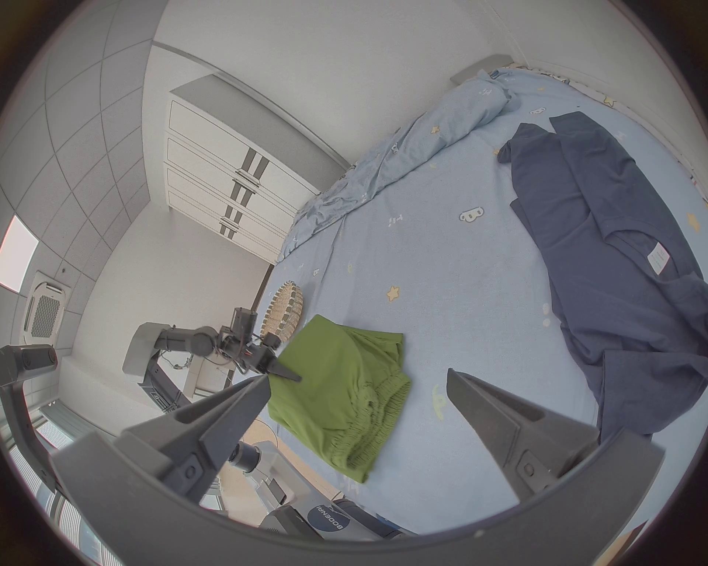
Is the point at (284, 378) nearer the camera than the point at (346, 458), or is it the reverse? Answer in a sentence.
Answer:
The point at (346, 458) is closest.
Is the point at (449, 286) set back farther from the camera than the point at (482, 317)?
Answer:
Yes
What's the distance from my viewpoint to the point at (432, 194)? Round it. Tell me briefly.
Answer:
46 cm or so.
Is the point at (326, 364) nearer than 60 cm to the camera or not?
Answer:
Yes
